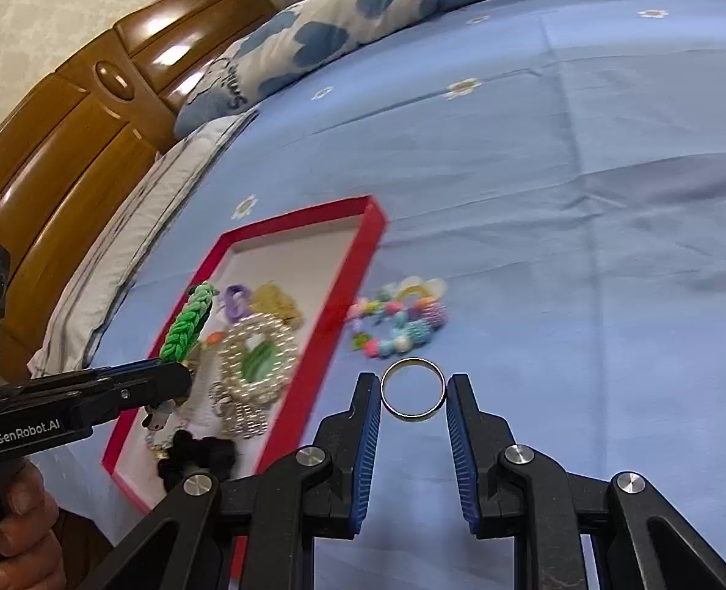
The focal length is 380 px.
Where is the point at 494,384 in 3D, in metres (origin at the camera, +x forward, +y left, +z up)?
(0.176, -0.065, -0.045)

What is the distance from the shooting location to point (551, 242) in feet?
0.685

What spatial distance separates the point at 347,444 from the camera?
8.6 cm

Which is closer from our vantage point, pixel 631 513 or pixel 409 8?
pixel 631 513

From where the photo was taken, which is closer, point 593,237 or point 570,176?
point 593,237

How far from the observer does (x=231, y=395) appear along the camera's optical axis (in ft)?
0.811

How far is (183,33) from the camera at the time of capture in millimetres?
1038

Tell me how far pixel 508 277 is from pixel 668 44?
1.260ft

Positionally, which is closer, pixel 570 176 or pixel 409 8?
pixel 570 176

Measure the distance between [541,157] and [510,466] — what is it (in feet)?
0.844

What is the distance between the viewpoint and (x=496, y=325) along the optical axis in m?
0.196

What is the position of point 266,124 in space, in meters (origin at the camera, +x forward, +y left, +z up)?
(0.708, 0.208, 0.348)

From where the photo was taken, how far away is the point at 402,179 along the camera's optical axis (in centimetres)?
33.3

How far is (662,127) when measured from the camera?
0.203 m

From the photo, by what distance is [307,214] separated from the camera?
34.1 centimetres

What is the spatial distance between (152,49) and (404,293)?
1.358m

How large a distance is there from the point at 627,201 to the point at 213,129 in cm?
85.5
